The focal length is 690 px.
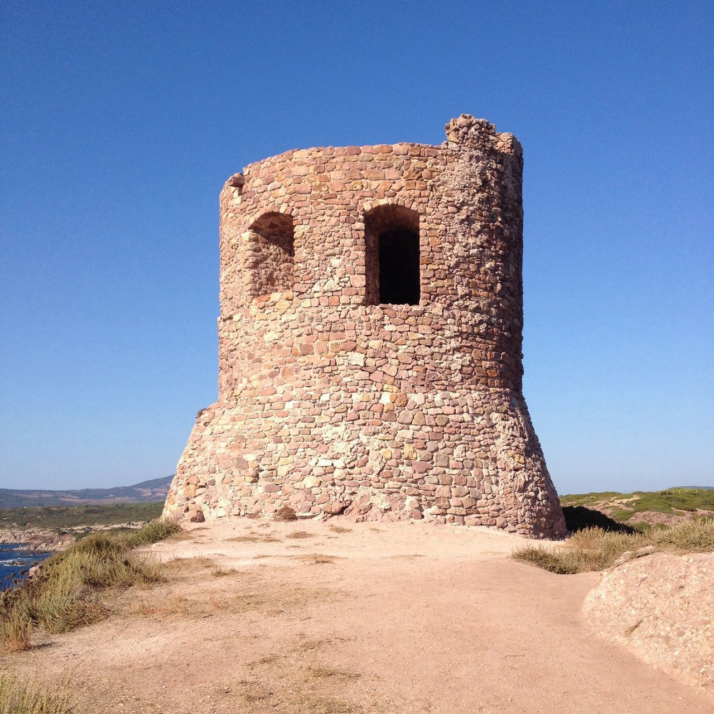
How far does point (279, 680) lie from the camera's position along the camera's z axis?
452 centimetres

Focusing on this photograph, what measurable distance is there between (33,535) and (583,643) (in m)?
49.3

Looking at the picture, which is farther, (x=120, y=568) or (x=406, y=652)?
(x=120, y=568)

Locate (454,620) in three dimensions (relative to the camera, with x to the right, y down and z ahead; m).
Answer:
(0.79, 2.12, 5.54)

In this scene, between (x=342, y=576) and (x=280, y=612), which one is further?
(x=342, y=576)

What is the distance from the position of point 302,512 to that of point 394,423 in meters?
1.96

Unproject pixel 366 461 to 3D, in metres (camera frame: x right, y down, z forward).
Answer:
(0.15, 1.59, 10.48)

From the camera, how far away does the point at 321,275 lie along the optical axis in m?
11.4

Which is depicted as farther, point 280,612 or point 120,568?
point 120,568

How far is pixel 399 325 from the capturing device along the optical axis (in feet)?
36.6

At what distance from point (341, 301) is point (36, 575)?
19.2 feet

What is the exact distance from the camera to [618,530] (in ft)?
42.4

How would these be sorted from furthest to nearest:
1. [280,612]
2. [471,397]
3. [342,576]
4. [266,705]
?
[471,397] > [342,576] > [280,612] > [266,705]

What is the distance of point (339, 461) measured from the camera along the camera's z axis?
10.5 metres

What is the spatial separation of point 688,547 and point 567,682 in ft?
6.52

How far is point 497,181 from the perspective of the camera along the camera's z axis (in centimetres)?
1212

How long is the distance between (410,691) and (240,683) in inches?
43.6

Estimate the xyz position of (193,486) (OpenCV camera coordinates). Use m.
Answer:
(-2.72, 2.15, 11.48)

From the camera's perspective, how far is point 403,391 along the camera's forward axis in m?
10.9

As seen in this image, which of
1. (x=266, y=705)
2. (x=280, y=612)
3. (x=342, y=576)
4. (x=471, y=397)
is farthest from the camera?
(x=471, y=397)

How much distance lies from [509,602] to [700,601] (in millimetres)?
1651

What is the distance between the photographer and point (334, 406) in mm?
10898

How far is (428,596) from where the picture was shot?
619 centimetres
